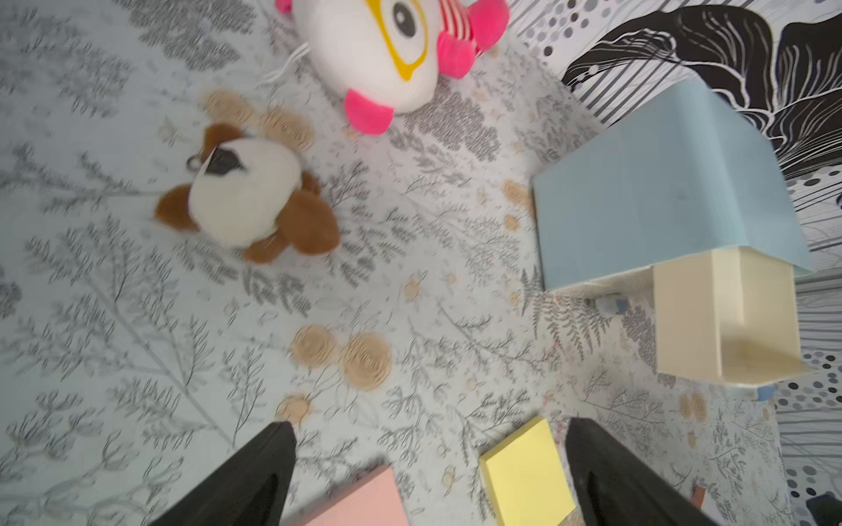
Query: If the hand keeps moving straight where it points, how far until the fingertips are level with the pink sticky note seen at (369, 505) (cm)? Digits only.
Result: 4.6
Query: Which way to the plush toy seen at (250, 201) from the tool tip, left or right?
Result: left
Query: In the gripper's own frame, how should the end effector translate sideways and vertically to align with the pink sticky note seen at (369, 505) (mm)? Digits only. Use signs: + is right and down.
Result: [-38, 135]
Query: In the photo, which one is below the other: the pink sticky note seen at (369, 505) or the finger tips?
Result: the pink sticky note seen at (369, 505)
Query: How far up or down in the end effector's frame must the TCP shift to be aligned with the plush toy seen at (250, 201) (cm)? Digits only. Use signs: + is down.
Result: -3.8
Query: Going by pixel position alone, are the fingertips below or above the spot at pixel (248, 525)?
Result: above
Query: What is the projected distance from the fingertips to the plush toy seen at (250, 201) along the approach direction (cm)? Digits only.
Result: 11.6
